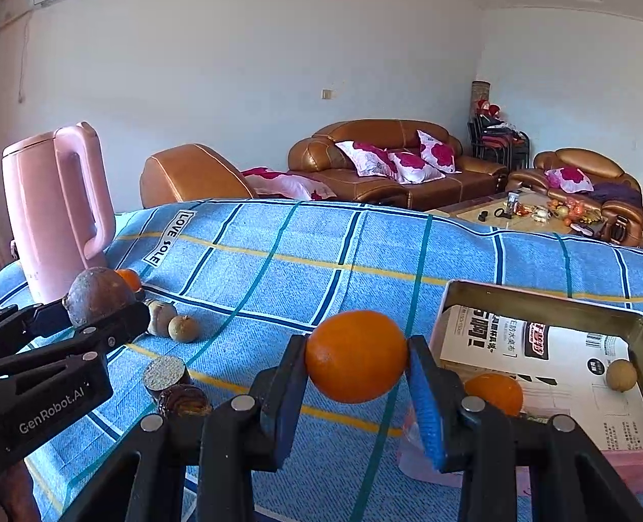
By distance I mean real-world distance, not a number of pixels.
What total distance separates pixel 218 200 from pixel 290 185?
104.7cm

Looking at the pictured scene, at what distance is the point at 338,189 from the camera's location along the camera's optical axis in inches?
76.67

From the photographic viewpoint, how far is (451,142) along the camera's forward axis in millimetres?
3131

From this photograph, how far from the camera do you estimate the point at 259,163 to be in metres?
2.427

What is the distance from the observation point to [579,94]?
2.421 meters

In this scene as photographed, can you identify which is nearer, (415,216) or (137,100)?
(415,216)

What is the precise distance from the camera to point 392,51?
267.2 centimetres

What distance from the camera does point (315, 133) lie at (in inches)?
101.70

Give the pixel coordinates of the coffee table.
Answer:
(529, 225)

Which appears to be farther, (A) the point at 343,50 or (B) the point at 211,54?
(A) the point at 343,50

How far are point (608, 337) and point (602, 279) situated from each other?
0.232 feet

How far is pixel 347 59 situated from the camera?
2464 millimetres

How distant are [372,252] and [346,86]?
9.113 ft

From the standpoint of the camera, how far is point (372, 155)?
7.138 ft

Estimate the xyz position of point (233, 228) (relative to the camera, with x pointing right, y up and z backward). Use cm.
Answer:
(-10.8, 4.0, -37.2)

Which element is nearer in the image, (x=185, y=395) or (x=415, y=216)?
(x=185, y=395)

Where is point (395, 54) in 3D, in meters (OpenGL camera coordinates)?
(0.713, 2.184, -2.698)

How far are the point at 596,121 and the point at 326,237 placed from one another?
4.170 metres
